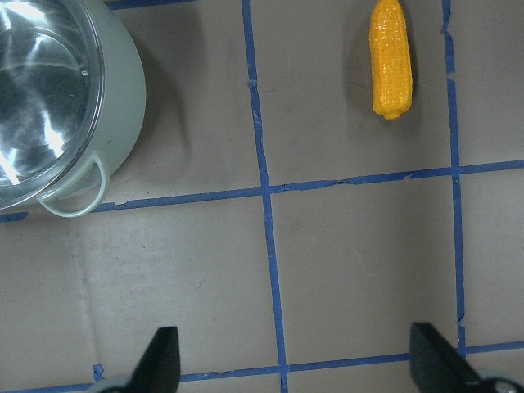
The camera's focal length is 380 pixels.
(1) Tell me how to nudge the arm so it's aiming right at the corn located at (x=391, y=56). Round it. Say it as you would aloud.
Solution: right: thirteen centimetres; up: nineteen centimetres
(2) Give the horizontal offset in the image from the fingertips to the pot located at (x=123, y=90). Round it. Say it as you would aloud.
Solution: left: fifteen centimetres
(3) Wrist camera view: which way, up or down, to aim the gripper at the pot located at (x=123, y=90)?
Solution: up
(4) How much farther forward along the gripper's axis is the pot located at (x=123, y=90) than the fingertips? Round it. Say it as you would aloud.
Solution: twenty-two centimetres
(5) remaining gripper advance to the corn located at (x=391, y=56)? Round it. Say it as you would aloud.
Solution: twenty-seven centimetres
